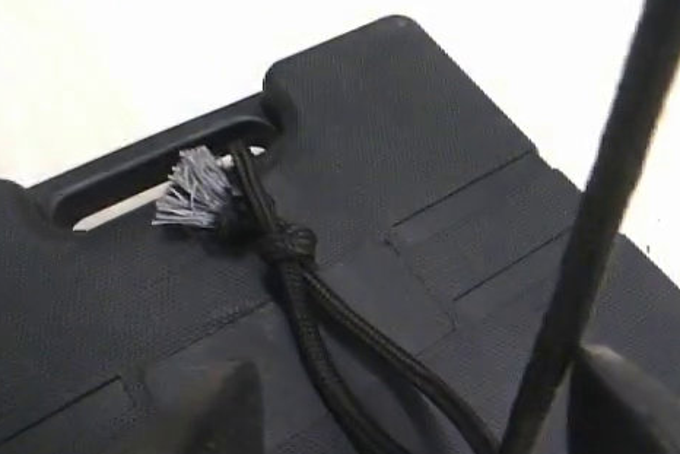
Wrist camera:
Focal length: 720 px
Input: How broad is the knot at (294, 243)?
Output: 14 mm.
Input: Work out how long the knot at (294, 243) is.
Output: 21 mm.
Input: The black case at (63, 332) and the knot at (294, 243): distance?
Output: 81 mm.
